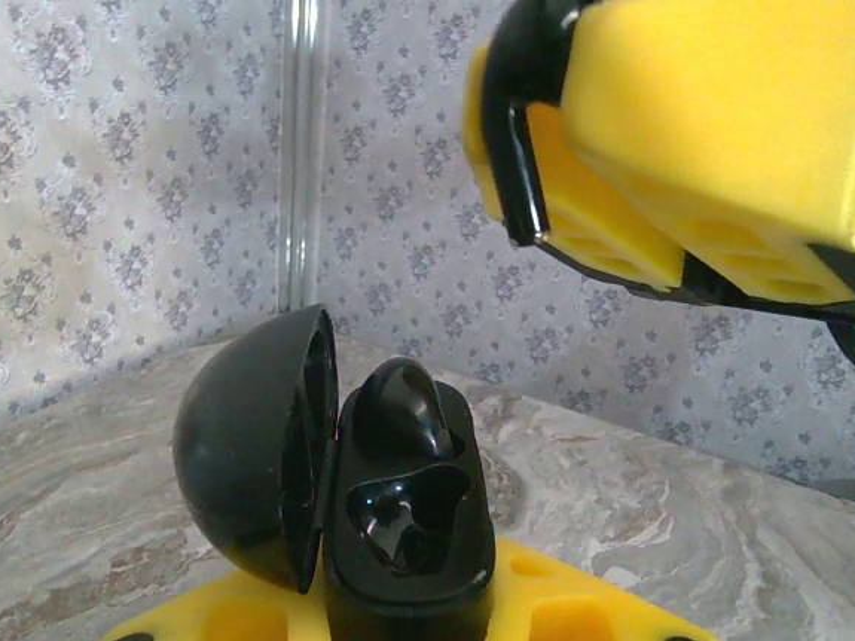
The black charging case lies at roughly 7.4 centimeters from the camera.
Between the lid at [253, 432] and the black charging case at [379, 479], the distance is 1.9 centimeters.
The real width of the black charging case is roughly 4.5 centimeters.
